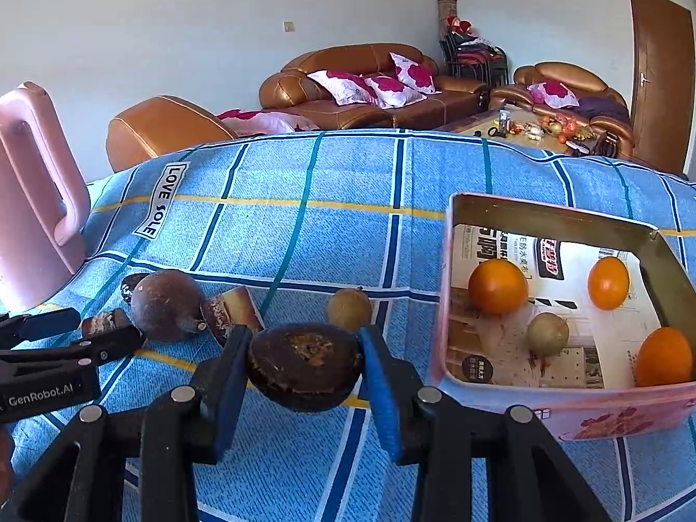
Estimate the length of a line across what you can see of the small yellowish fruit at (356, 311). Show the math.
Real span: about 2.7 cm
Edge pixels: (329, 299), (371, 318)
Span in pixels = sqrt((371 - 329)^2 + (318 - 299)^2) = 46 px
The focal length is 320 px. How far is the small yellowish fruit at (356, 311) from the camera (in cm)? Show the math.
Depth = focal length * real span / span in pixels = 320 * 2.7 / 46 = 18.8 cm
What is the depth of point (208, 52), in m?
1.92
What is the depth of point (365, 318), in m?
0.18
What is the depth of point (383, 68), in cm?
247.5
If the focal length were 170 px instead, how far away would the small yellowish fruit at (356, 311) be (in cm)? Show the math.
Depth = focal length * real span / span in pixels = 170 * 2.7 / 46 = 10.0 cm
